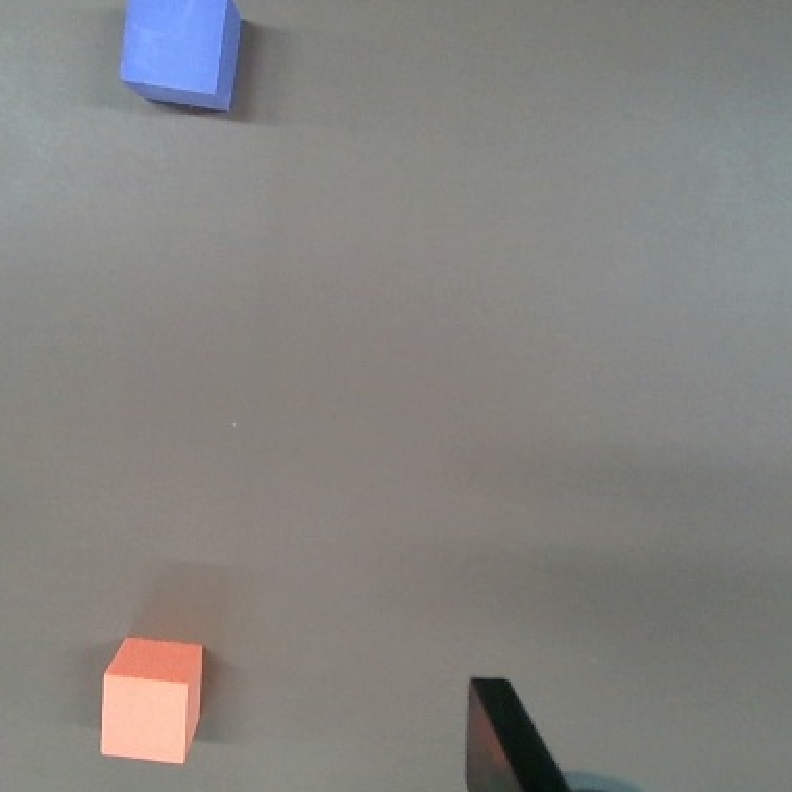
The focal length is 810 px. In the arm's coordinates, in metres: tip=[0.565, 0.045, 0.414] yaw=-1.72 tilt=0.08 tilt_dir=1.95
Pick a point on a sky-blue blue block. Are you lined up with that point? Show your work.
Sky-blue blue block: pixel (182, 30)
Spot straight below the gripper: (311, 390)
Error right in the image ≈ -0.072 m
Error up in the image ≈ 0.228 m
Image right, in the arm's axes = (cos(yaw), sin(yaw)) = (cos(-1.72), sin(-1.72)) = (-0.149, -0.989)
Image up, in the arm's axes = (-sin(yaw), cos(yaw)) = (0.989, -0.149)
Move = error right × image right + error up × image up = -0.072 × (-0.149, -0.989) + 0.228 × (0.989, -0.149) = (0.236, 0.037) m
Target = tip + move = (0.565, 0.045) + (0.236, 0.037) = (0.801, 0.082) m
Distance to move = √(0.236² + 0.037²) = 0.239 m
Lined up (within 0.02 m)? 0.239 ≥ 0.02, so no
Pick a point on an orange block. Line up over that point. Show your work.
Orange block: pixel (153, 678)
Spot straight below the gripper: (311, 390)
Error right in the image ≈ -0.114 m
Error up in the image ≈ -0.198 m
Image right, in the arm's axes = (cos(yaw), sin(yaw)) = (cos(-1.72), sin(-1.72)) = (-0.149, -0.989)
Image up, in the arm's axes = (-sin(yaw), cos(yaw)) = (0.989, -0.149)
Move = error right × image right + error up × image up = -0.114 × (-0.149, -0.989) + (-0.198) × (0.989, -0.149) = (-0.179, 0.142) m
Target = tip + move = (0.565, 0.045) + (-0.179, 0.142) = (0.386, 0.187) m
Distance to move = √((-0.179)² + 0.142²) = 0.228 m
Lined up before moving (within 0.02 m)? 0.228 ≥ 0.02, so no
